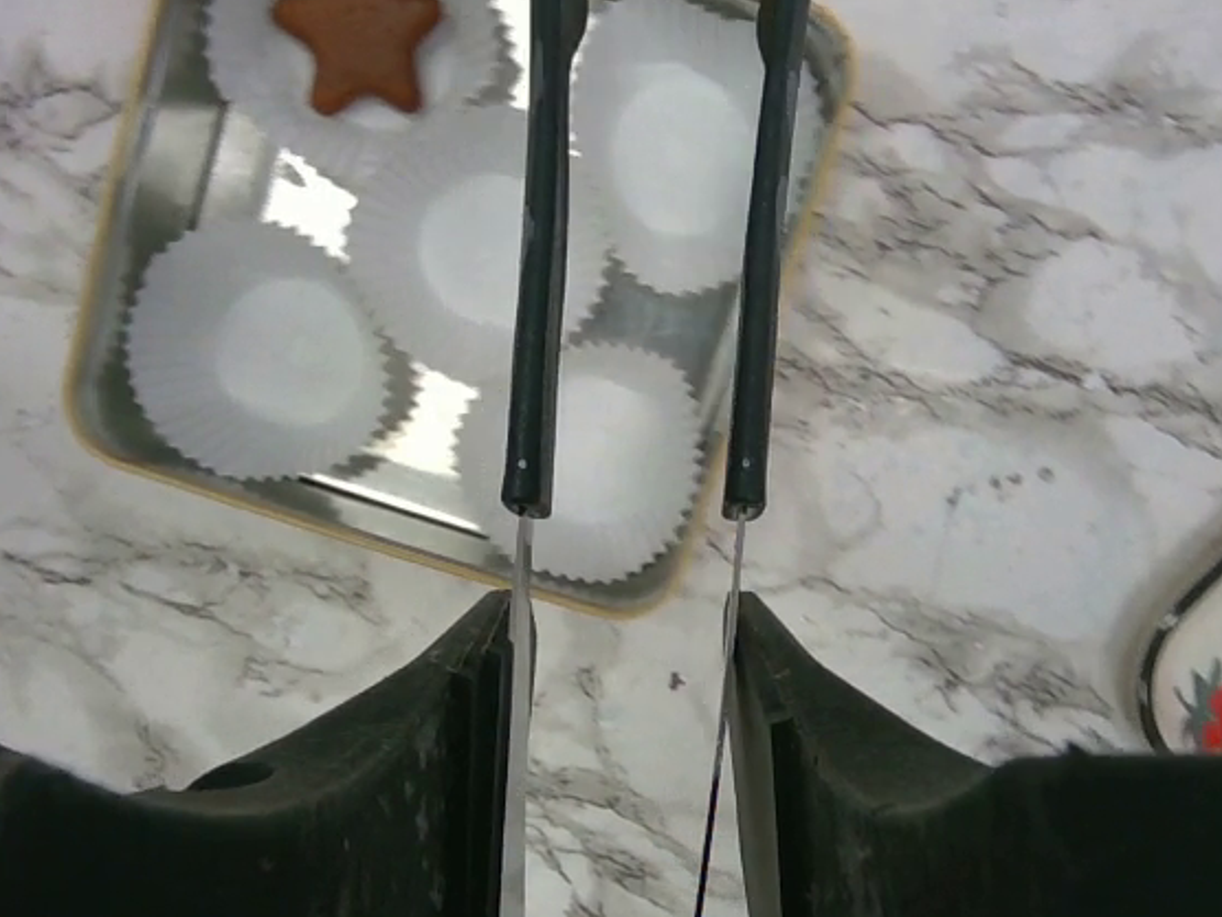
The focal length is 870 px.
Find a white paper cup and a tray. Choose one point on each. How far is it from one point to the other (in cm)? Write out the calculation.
White paper cup: pixel (253, 350), depth ≈ 28.4 cm
Tray: pixel (190, 161), depth ≈ 26.3 cm
Gap in the image plane ≈ 5.6 cm
Depth gap = 28.4 - 26.3 = 2.1 cm
Distance = √(gap in the image plane² + depth gap²) = √(5.6² + 2.1²) = 6.0 cm
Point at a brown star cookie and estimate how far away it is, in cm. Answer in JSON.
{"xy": [361, 29], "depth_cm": 26.1}
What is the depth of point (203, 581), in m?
0.303
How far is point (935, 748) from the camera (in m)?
0.080
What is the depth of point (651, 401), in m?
0.288
